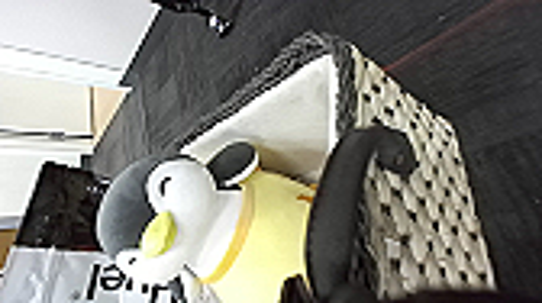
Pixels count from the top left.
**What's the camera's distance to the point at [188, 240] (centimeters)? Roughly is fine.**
23

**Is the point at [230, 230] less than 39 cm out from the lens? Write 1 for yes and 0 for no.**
1

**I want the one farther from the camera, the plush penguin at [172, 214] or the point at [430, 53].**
point at [430, 53]

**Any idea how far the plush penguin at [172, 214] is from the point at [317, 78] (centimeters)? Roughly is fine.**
16

